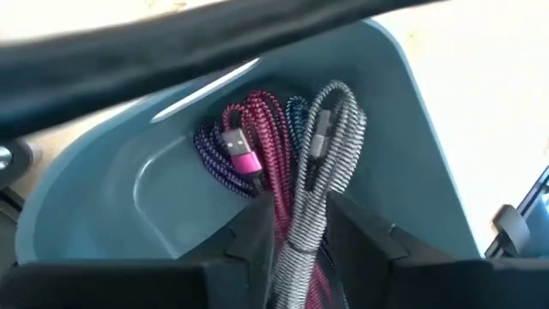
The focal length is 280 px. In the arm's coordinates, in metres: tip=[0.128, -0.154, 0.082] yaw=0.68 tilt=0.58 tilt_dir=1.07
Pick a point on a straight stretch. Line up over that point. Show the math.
Straight stretch: pixel (300, 227)
Where the gripper would land: (242, 179)
Gap right in the picture ≈ 0.016 m
Gap up in the picture ≈ -0.020 m
Picture right, in the arm's axes = (cos(yaw), sin(yaw)) = (cos(0.68), sin(0.68)) = (0.778, 0.629)
Picture up, in the arm's axes = (-sin(yaw), cos(yaw)) = (-0.629, 0.778)
Move = gap right * picture right + gap up * picture up = 0.016 * (0.778, 0.629) + (-0.020) * (-0.629, 0.778) = (0.025, -0.005) m
Target = tip + move = (0.128, -0.154) + (0.025, -0.005) = (0.153, -0.159) m
Distance to move = sqrt(0.025^2 + (-0.005)^2) = 0.025 m
Lined up already (within 0.02 m)? 0.025 >= 0.02, so no
